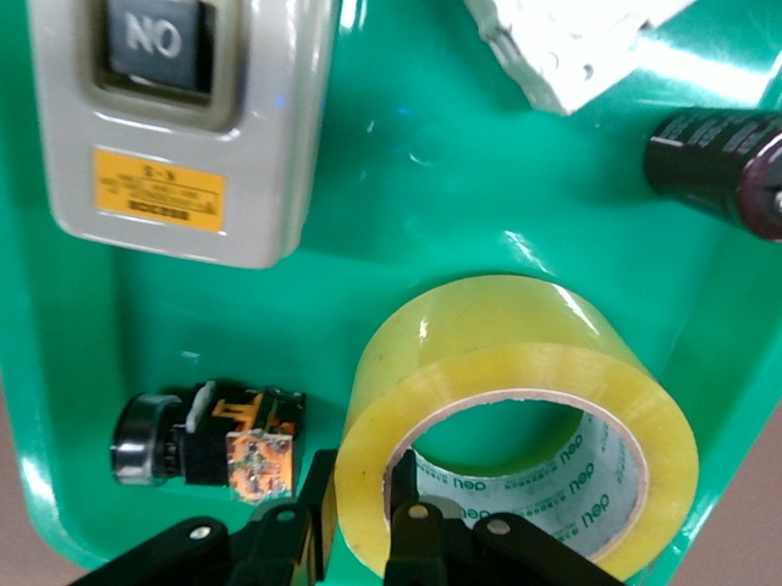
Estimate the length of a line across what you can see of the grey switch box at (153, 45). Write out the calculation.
Actual size: about 2.1 cm
Opposite edges: (108, 45), (211, 45)
Size in pixels = 211 - 108 = 103 px
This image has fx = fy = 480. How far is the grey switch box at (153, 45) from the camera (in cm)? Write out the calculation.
Distance from the camera = focal length * actual size / size in pixels = 480 * 2.1 / 103 = 9.8 cm
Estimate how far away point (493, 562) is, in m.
0.10
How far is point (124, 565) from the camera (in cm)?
9.8
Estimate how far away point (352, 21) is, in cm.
14.0
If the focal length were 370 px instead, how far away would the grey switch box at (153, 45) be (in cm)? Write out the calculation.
Distance from the camera = focal length * actual size / size in pixels = 370 * 2.1 / 103 = 7.5 cm
